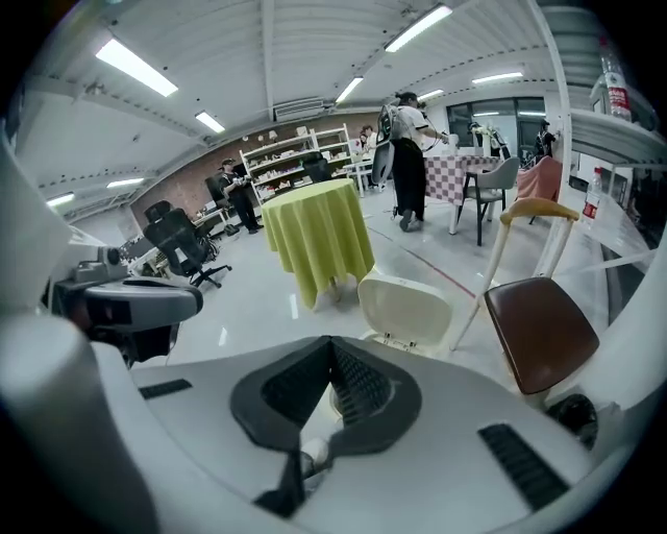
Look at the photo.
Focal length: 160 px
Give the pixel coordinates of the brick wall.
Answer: column 197, row 181
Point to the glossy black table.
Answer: I don't see a glossy black table.
